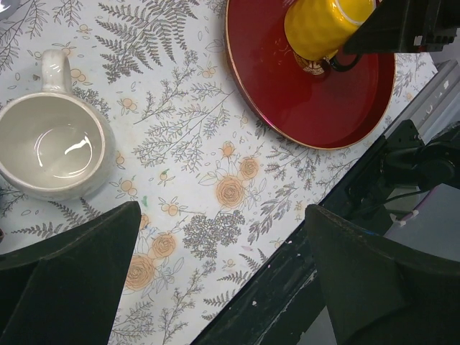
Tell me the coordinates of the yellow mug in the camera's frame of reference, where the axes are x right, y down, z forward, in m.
0.119, -0.189, 0.353

